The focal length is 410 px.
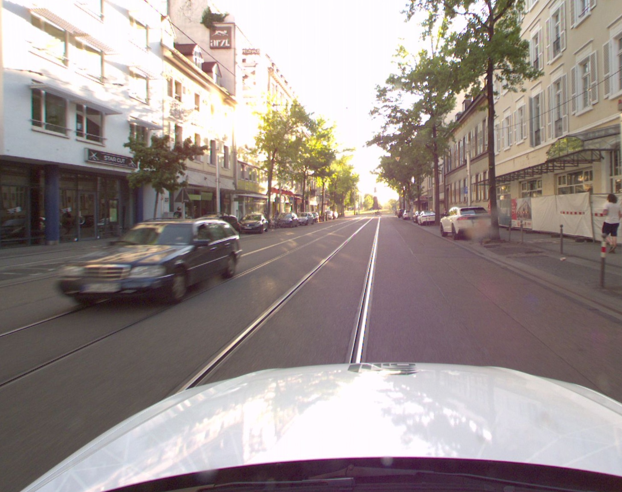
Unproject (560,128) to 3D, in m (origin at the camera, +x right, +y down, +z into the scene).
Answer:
(12.79, -5.86, 19.00)

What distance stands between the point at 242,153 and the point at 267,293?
36.4 m

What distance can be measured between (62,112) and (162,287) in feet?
53.8

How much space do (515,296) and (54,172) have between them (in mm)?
20510

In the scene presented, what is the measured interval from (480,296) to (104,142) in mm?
21088

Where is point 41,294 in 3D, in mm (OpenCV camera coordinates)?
(-5214, 888, 9328)

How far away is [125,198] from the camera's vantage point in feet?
89.7

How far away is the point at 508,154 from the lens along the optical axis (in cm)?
2716

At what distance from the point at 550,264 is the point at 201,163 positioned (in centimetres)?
2821

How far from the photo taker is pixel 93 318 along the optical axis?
678cm

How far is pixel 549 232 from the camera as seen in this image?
20.2 m

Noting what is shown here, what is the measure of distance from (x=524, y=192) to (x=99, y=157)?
24.3 m

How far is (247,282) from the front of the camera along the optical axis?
9.27 metres

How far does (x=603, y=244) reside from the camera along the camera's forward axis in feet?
23.6

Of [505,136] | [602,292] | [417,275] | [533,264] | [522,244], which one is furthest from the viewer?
[505,136]

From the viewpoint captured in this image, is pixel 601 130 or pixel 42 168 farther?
pixel 42 168

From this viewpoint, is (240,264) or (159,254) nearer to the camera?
(159,254)

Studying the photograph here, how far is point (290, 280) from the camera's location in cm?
937

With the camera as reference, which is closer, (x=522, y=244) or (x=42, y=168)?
(x=522, y=244)

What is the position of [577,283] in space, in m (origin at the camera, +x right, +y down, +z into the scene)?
(5.45, 0.79, 7.79)

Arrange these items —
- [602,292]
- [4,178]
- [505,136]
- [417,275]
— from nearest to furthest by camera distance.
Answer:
1. [602,292]
2. [417,275]
3. [4,178]
4. [505,136]

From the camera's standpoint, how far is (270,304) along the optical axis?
713cm

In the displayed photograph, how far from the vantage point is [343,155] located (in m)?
70.8
